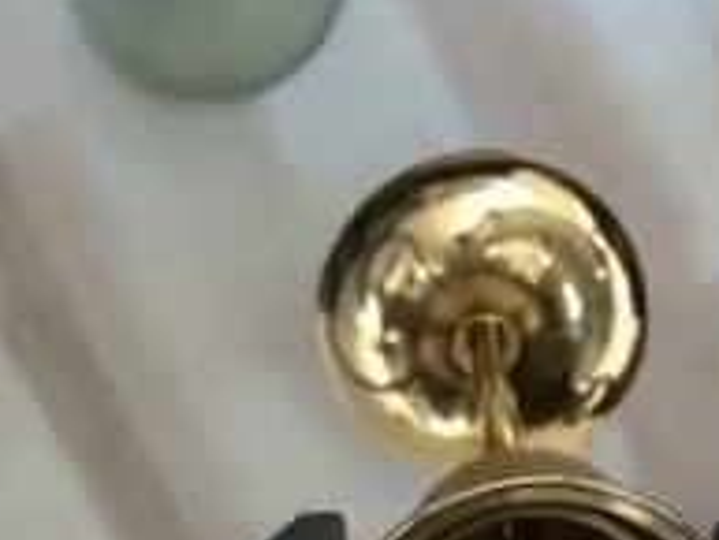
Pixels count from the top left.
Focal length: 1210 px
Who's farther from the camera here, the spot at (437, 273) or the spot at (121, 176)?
The spot at (121, 176)
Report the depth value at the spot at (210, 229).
0.313m
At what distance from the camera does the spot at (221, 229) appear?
0.313m
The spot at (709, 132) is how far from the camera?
0.306m
